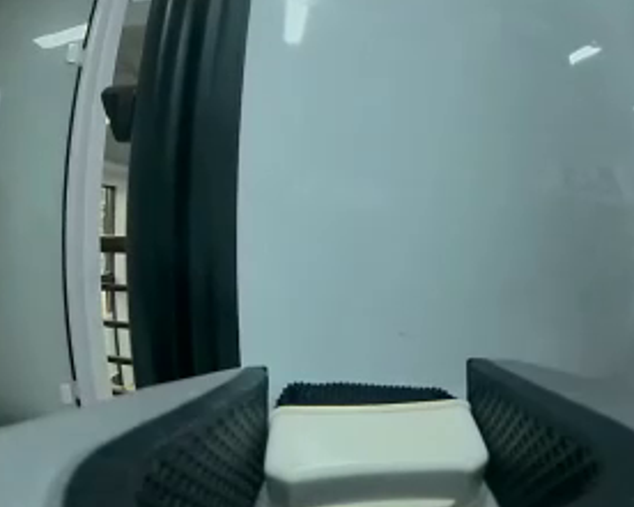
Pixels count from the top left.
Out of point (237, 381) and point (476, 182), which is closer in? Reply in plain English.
In this photo, of point (237, 381) and point (476, 182), the one closer to the camera is point (237, 381).
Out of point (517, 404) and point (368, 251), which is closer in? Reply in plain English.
In this photo, of point (517, 404) and point (368, 251), the one closer to the camera is point (517, 404).
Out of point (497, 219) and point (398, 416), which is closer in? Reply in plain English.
In this photo, of point (497, 219) and point (398, 416), the one closer to the camera is point (398, 416).
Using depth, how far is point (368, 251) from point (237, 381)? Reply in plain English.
The Euclidean distance from point (368, 251) to point (237, 381) measures 0.071 meters.
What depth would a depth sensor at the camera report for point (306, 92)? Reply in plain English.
Point (306, 92) is at a depth of 0.128 meters.
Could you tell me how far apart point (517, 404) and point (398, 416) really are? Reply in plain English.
Point (517, 404) and point (398, 416) sit about 0.028 meters from each other.
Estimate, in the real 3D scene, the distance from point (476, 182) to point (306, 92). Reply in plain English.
distance from point (476, 182) to point (306, 92) is roughly 0.081 meters
